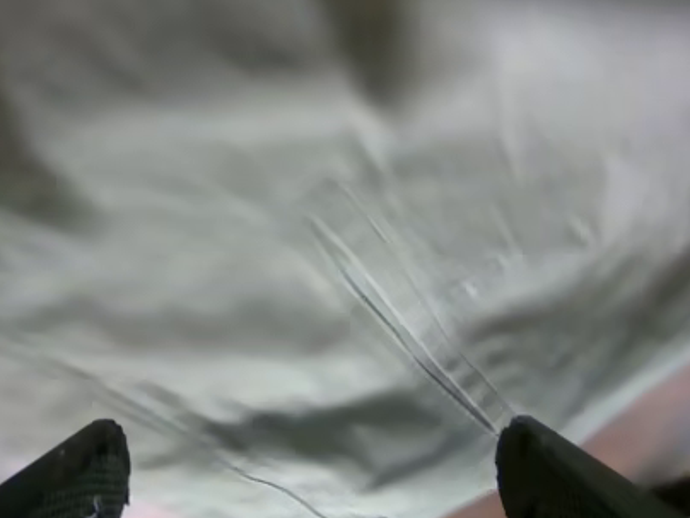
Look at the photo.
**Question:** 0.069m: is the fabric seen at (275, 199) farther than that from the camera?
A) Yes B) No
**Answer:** A

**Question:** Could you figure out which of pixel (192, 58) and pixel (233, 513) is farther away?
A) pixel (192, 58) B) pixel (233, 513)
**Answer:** B

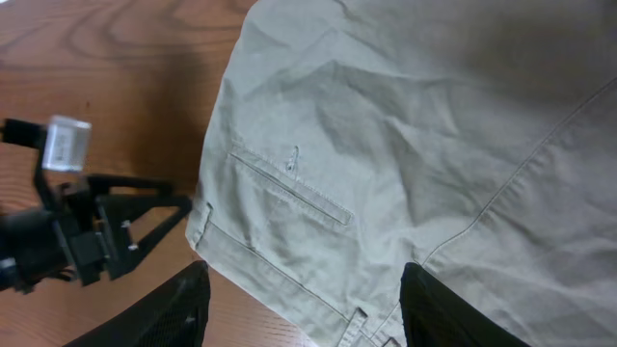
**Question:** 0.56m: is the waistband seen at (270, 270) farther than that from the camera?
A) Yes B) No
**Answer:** B

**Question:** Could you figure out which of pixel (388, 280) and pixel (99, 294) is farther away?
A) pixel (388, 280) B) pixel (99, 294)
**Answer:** B

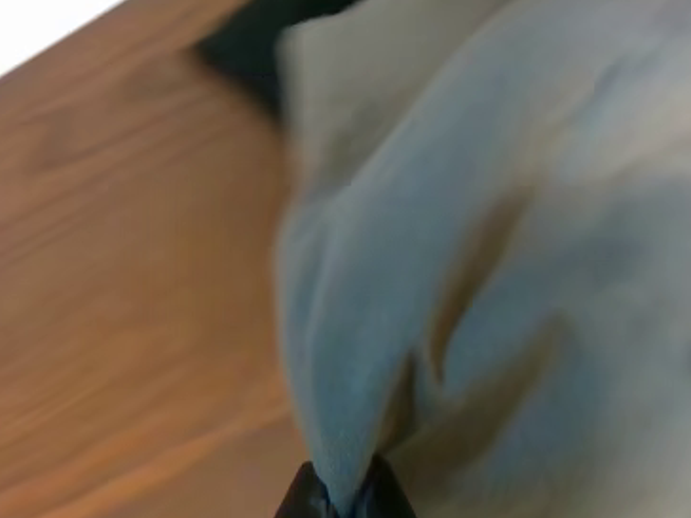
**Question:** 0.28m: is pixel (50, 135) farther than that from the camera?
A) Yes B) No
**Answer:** A

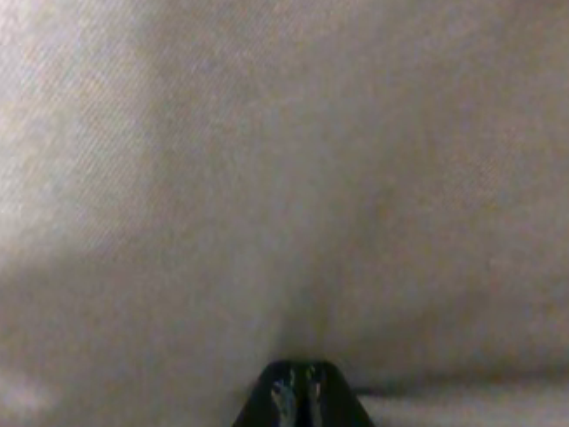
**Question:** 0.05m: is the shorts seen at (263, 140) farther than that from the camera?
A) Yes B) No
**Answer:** A

